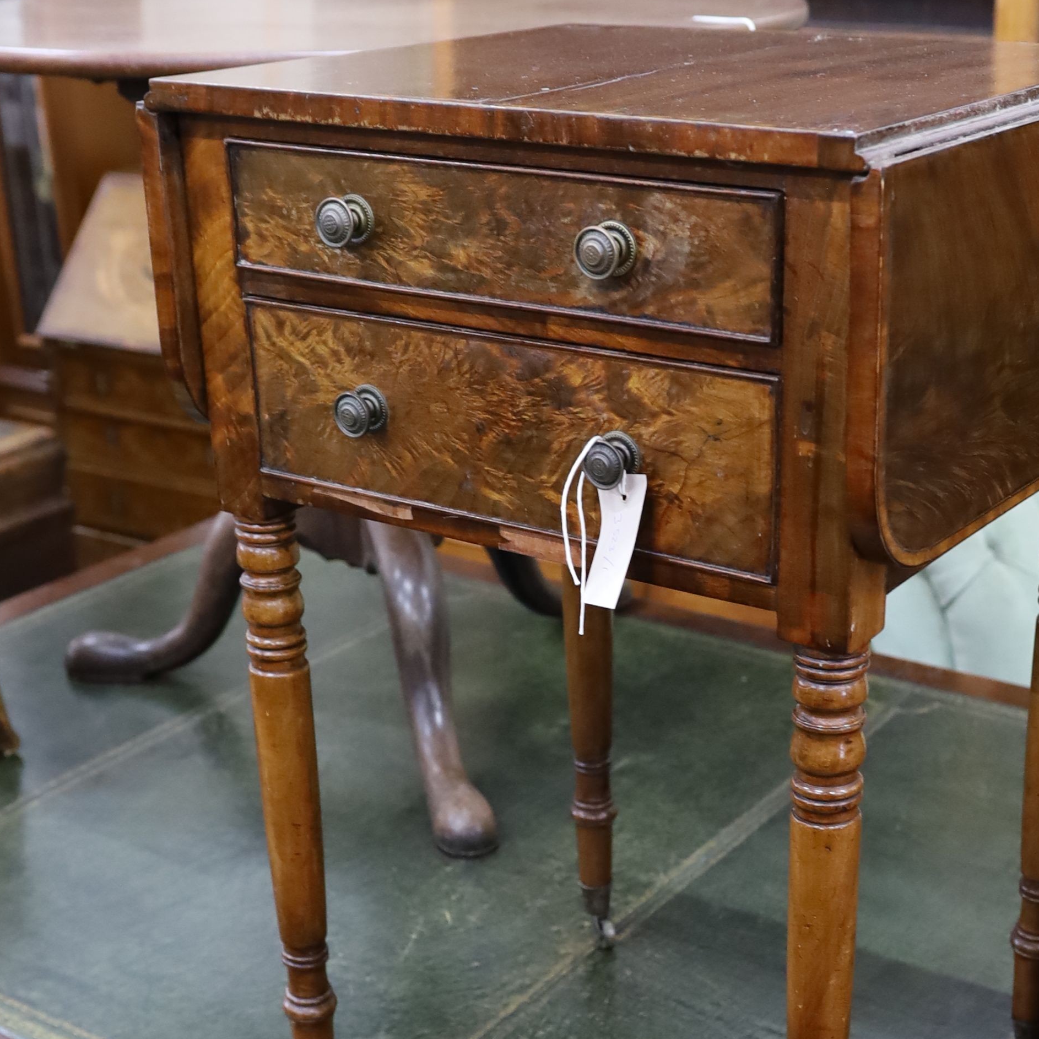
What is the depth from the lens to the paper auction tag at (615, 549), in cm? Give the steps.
Edges: (626, 473), (603, 607)
True span across the line of sight ≈ 7.7 cm
Apparent span = √((626 − 603)² + (607 − 473)²) = 136 px
Focal length ≈ 1690 px
Depth = focal length × true span ÷ apparent span = 1690 × 7.7 ÷ 136 = 95.7 cm
